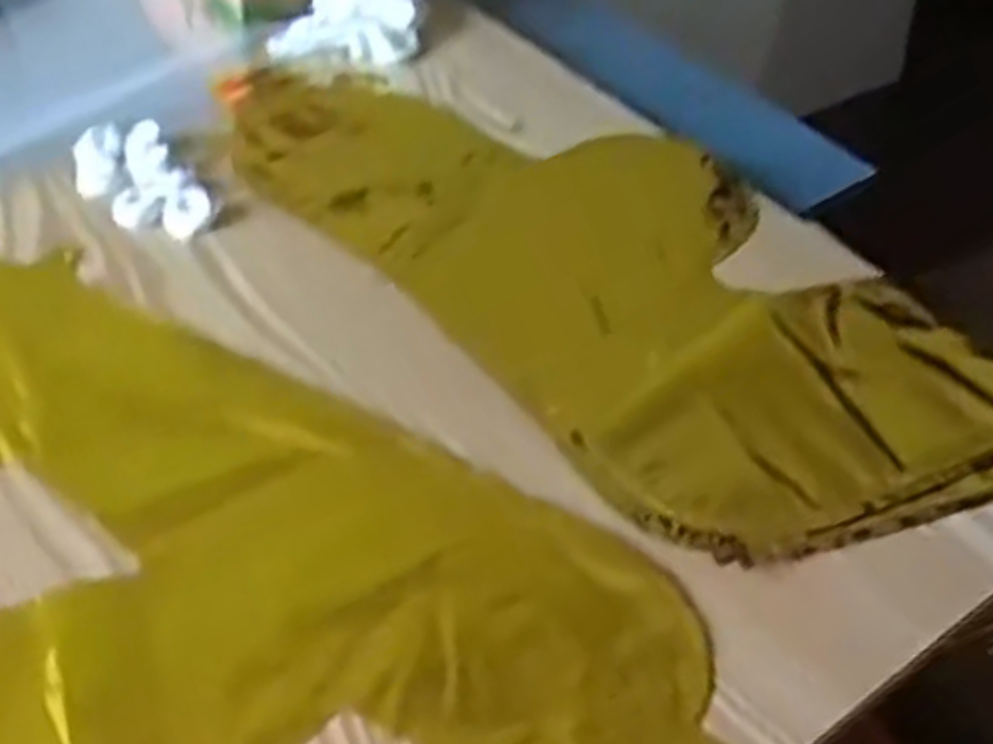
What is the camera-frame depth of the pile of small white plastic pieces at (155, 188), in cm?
57.6
